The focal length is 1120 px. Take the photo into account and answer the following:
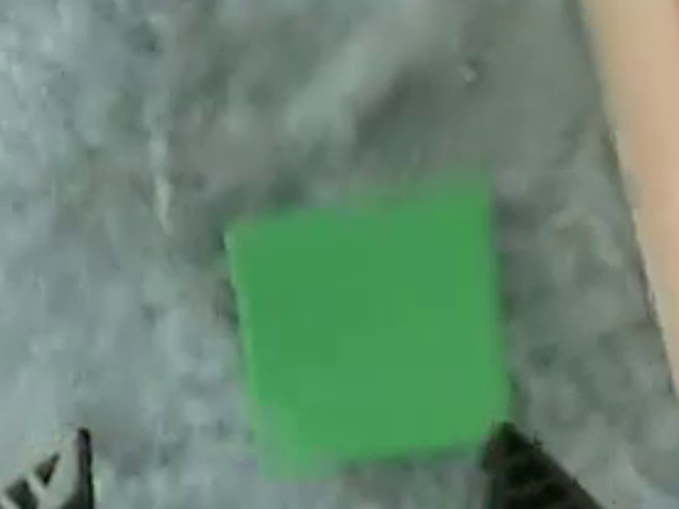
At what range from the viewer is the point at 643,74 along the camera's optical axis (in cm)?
15.5

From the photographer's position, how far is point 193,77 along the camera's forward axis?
155 millimetres

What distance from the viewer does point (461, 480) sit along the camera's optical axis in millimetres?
165

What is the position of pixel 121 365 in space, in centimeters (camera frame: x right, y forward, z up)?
(-3.1, 15.9, -1.6)

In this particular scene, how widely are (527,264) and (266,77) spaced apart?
0.04 meters

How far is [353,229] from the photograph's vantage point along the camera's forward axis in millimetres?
152

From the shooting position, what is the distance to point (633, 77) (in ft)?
0.51

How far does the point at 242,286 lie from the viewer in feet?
0.49

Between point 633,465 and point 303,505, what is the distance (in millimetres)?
48

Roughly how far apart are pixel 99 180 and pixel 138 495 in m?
0.05

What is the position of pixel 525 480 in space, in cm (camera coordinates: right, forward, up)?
(1.8, 11.4, -2.3)

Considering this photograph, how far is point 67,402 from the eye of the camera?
0.521 feet

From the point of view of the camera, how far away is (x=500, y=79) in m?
0.16

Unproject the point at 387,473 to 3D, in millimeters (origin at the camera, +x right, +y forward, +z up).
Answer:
(7, 164, -32)

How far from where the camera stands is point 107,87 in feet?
0.51

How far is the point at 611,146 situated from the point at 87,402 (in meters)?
0.08

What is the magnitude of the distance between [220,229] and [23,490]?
57 mm

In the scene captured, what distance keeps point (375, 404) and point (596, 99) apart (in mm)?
52
